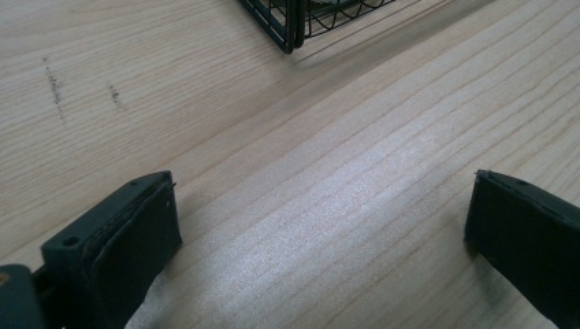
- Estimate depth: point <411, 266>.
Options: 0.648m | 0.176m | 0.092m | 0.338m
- 0.092m
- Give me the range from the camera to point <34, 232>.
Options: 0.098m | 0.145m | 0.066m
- 0.098m
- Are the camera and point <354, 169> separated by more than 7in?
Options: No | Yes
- No
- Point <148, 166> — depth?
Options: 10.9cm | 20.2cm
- 10.9cm
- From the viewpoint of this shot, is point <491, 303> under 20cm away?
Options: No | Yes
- Yes
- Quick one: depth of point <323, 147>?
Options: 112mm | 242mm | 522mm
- 112mm
